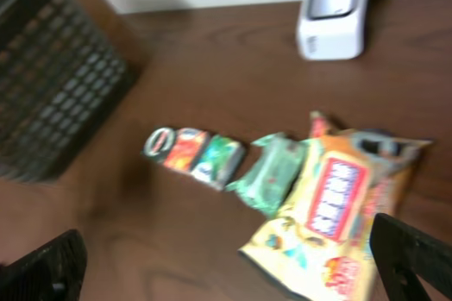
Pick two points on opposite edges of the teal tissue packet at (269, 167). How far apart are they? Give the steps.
True size ≈ 9.9 cm
Edges: (248, 204), (287, 138)
Apparent size = √((287 − 248)² + (204 − 138)²) = 77 px
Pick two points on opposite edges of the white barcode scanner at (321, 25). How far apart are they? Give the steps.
True size ≈ 9.0 cm
Edges: (298, 25), (363, 25)
Apparent size = 363 − 298 = 65 px
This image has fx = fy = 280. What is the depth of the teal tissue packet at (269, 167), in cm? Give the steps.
Depth = focal length × true size / apparent size = 280 × 9.9 / 77 = 36.0 cm
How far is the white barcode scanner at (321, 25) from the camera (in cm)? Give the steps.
Depth = focal length × true size / apparent size = 280 × 9.0 / 65 = 38.8 cm
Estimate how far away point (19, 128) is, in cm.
52.0
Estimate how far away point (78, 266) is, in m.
0.090
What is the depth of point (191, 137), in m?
0.451
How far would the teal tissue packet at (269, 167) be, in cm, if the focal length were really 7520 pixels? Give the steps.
Depth = focal length × true size / apparent size = 7520 × 9.9 / 77 = 966.9 cm
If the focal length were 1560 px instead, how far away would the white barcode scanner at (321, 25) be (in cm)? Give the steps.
Depth = focal length × true size / apparent size = 1560 × 9.0 / 65 = 216.0 cm
